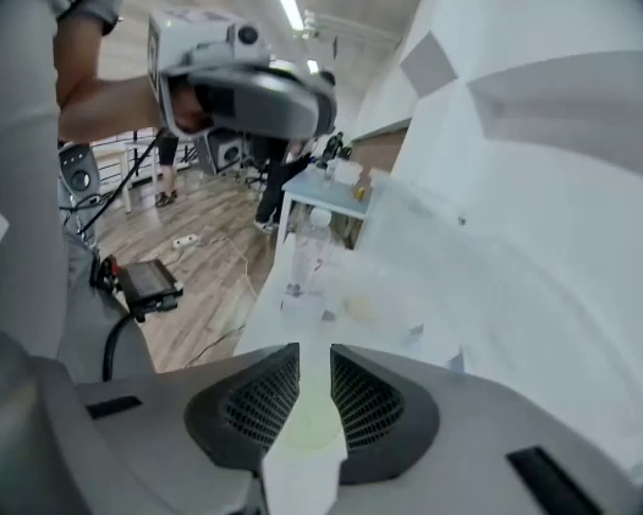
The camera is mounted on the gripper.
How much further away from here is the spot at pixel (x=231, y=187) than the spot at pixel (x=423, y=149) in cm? 230.6 cm
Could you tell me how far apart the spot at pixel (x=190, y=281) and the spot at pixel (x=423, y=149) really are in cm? 162.0 cm
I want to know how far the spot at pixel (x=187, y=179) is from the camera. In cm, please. 285.4 cm
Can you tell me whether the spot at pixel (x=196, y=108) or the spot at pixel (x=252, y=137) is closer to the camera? the spot at pixel (x=196, y=108)
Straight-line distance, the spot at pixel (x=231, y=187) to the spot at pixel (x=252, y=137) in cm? 336.8 cm
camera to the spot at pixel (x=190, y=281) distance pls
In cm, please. 118.7 cm
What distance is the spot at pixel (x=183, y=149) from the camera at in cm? 321.2 cm
